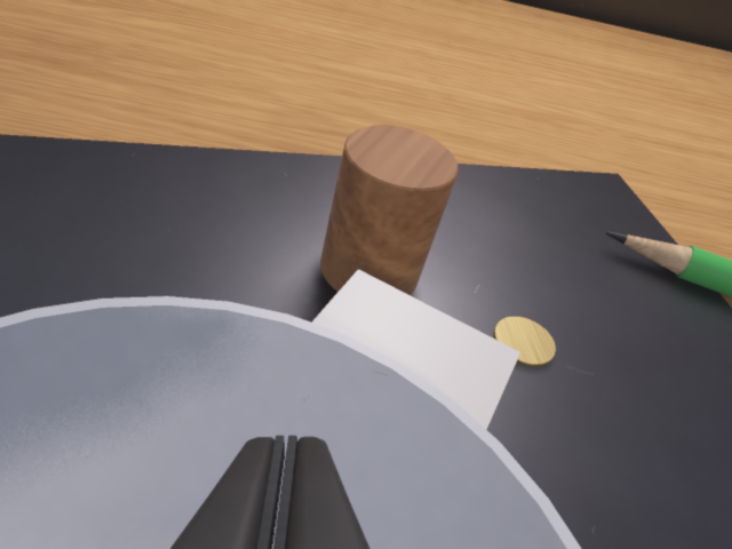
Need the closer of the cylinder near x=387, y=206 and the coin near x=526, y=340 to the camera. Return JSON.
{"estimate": "cylinder"}
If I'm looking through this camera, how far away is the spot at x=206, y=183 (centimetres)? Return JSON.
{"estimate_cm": 28}
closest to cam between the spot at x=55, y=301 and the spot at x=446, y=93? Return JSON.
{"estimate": "spot at x=55, y=301"}
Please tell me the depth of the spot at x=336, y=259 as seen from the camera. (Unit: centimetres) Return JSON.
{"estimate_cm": 23}
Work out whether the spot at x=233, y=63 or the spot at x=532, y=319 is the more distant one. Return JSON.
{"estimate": "spot at x=233, y=63"}
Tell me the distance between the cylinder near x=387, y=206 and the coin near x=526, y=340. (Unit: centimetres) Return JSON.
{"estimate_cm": 8}
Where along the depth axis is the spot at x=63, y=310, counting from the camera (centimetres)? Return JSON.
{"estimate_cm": 14}
